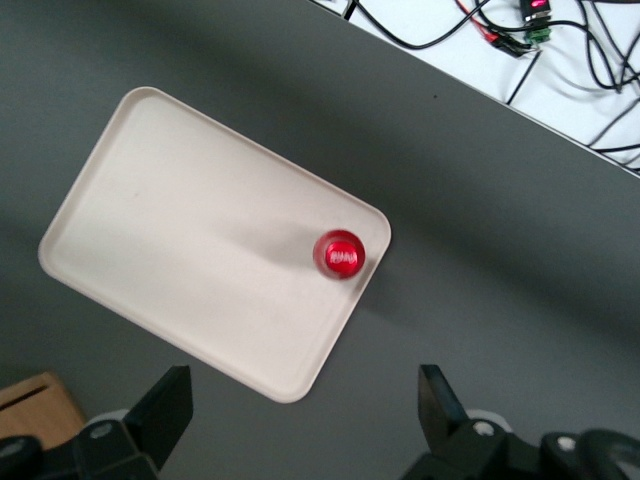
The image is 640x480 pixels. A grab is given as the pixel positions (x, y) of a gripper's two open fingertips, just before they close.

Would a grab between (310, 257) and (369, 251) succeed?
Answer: Yes

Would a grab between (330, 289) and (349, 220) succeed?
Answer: Yes

